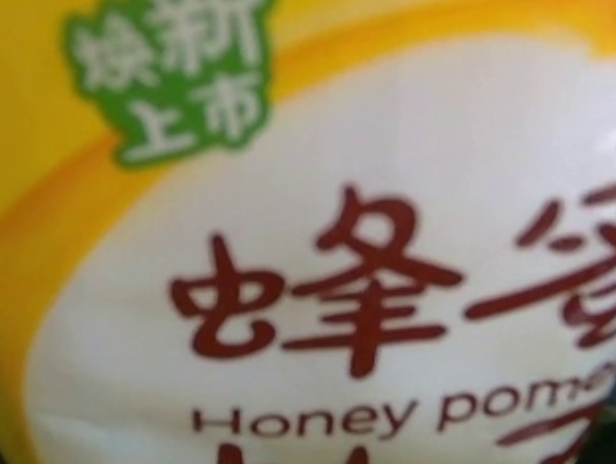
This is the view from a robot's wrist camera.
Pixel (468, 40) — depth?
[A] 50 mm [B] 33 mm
A
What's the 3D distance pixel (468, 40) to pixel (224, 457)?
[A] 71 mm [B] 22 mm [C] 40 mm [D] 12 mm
C
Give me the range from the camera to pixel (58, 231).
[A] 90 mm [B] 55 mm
B
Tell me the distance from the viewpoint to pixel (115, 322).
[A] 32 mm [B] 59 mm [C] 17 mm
B
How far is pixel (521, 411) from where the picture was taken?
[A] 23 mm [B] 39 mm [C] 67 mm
C
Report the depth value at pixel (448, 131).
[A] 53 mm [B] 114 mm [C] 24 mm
A
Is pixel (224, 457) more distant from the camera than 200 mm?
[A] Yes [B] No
B
